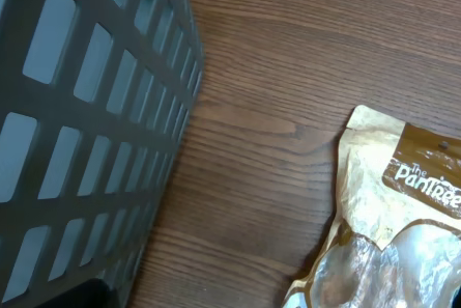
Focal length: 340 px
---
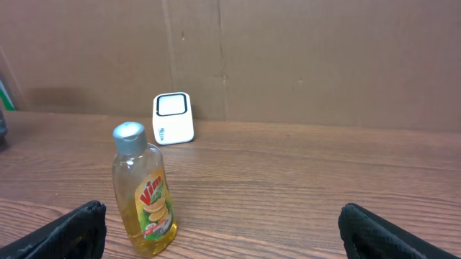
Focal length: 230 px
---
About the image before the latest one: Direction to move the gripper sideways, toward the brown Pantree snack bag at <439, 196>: right.
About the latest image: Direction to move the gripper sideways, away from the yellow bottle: right.
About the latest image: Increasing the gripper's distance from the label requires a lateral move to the right.
